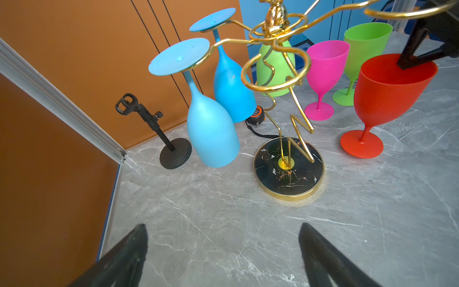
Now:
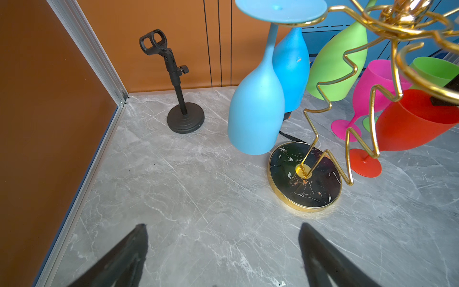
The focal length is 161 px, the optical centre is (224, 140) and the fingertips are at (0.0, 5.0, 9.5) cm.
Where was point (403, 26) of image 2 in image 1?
[276, 33]
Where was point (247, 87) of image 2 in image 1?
[191, 116]
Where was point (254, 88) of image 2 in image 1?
[195, 115]
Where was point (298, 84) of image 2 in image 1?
[243, 94]
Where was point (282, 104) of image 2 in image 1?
[227, 117]
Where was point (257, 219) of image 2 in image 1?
[255, 223]
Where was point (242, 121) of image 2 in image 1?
[199, 142]
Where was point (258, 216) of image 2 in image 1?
[256, 219]
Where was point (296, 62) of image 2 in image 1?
[232, 79]
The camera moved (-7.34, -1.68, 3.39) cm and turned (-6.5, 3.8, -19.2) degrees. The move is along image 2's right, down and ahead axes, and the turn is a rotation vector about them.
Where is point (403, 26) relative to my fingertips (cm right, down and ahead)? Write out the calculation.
In image 1: (276, 33)
Lens distortion: small
Corrected for the turn = (276, 33) rotated by (6.5, -3.8, 19.2) degrees = (305, 32)
Parallax in x = 305 - 403 = -98 px
Pixels from centre = 305 - 224 = 81 px
Depth = (focal length × move right - pixels from centre × move ahead) / parallax = (161 × (-7.34) - 81 × 3.39) / (-98) = (-1181.74 - 274.59) / (-98) = -1456.33 / (-98) = 14.9 cm
Right of the camera ≈ 16.6 cm
Down from the camera ≈ -9.9 cm
From the fingertips = (right, down, depth) - fingertips = (16.6, -9.9, 14.9) - (0.0, 5.0, 9.5) = (16.6, -14.9, 5.4) cm
Between the fingers? no
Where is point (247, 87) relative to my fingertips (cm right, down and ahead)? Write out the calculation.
In image 1: (191, 116)
Lens distortion: small
Corrected for the turn = (191, 116) rotated by (6.5, -3.8, 19.2) degrees = (192, 85)
Parallax in x = 192 - 247 = -55 px
Pixels from centre = 192 - 224 = -32 px
Depth = (focal length × move right - pixels from centre × move ahead) / parallax = (161 × (-7.34) - (-32) × 3.39) / (-55) = (-1181.74 - (-108.48)) / (-55) = -1073.26 / (-55) = 19.5 cm
Right of the camera ≈ 2.7 cm
Down from the camera ≈ -6.1 cm
From the fingertips = (right, down, depth) - fingertips = (2.7, -6.1, 19.5) - (0.0, 5.0, 9.5) = (2.7, -11.1, 10.0) cm
Between the fingers? no
